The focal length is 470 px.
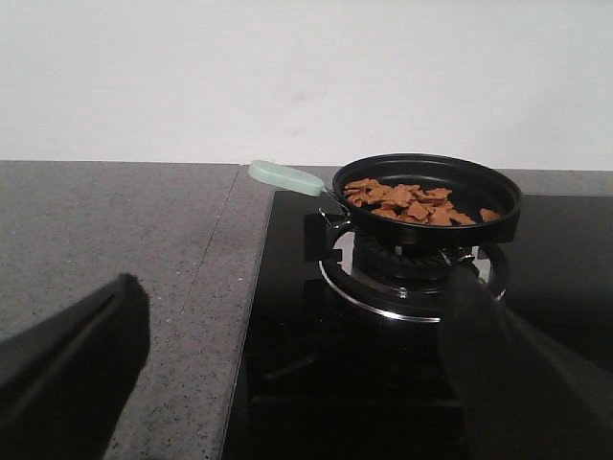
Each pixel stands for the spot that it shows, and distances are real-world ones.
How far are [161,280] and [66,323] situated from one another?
388 millimetres

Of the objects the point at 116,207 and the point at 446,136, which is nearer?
the point at 116,207

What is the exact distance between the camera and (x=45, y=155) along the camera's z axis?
717 millimetres

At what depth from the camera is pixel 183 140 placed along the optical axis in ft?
2.307

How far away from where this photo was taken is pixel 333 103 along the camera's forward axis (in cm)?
67.3

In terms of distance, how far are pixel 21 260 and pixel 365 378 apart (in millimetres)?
365

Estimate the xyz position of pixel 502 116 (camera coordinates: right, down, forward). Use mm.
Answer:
(279, -132, 676)

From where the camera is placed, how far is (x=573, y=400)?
6.8cm

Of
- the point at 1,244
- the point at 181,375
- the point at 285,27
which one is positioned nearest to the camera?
the point at 181,375

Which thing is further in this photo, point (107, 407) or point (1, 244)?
point (1, 244)

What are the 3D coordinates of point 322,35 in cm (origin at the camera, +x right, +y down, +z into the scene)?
(2.0, -23.1, 63.0)

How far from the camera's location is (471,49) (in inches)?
24.93

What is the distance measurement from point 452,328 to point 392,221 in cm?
26.7

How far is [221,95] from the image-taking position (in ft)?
2.199

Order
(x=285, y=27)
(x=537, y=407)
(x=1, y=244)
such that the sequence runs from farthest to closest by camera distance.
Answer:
1. (x=285, y=27)
2. (x=1, y=244)
3. (x=537, y=407)

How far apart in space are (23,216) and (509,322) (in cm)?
60.6

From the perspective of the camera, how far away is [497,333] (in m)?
0.087

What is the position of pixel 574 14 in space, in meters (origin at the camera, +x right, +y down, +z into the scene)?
(0.344, -0.250, 0.610)

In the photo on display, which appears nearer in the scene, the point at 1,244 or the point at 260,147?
the point at 1,244

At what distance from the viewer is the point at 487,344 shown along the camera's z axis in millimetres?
89

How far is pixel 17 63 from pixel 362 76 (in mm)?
477

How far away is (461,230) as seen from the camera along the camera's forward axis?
358 millimetres

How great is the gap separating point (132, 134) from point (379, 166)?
0.398 metres
